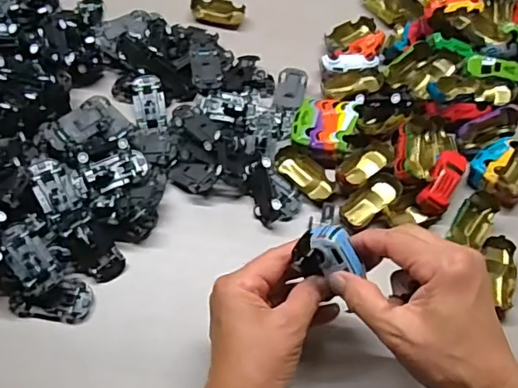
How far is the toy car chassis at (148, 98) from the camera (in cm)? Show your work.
Edge pixels: (145, 75), (152, 128)
True size ~ 5.6 cm
Size in the image = sqrt((152 - 145)**2 + (128 - 75)**2) = 53 px
Focal length ~ 520 px
Depth = focal length * true size / size in the image = 520 * 5.6 / 53 = 54.9 cm
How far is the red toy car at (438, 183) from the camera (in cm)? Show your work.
Edge pixels: (460, 153), (424, 214)
True size ~ 6.5 cm
Size in the image = sqrt((460 - 424)**2 + (214 - 153)**2) = 71 px
Depth = focal length * true size / size in the image = 520 * 6.5 / 71 = 47.6 cm
